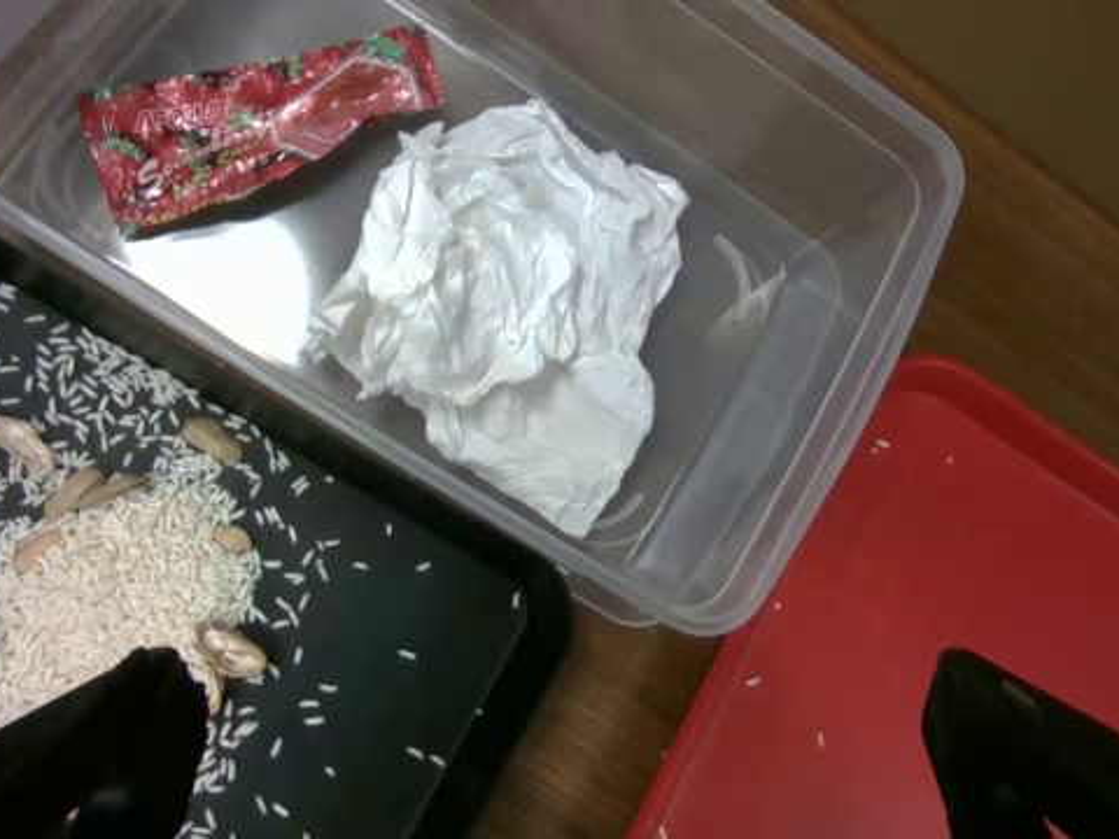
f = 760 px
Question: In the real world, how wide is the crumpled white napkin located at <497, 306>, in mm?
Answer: Probably around 121 mm.

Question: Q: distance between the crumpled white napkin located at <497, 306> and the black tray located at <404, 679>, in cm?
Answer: Approximately 14.4 cm.

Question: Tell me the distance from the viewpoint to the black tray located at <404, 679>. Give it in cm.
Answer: It's about 28.4 cm away.

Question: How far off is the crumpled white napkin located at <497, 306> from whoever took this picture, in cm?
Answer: The depth is 28.3 cm.

